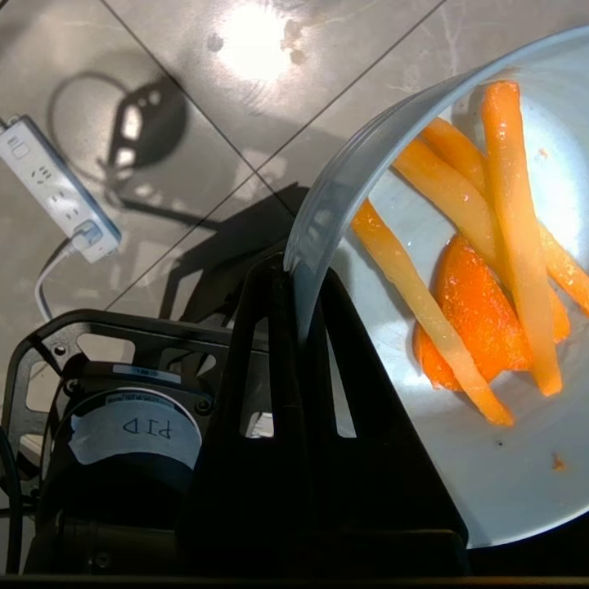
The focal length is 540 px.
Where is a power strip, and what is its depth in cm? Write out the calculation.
Position in the image: (21, 146)
Opposite edges: (8, 129), (109, 253)
Apparent span = √((109 − 8)² + (253 − 129)²) = 160 px
Real span ≈ 20.8 cm
Depth = focal length × real span / apparent span = 540 × 20.8 / 160 = 70.2 cm
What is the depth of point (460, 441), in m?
0.14
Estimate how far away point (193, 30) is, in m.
0.70
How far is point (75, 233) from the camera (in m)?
0.76
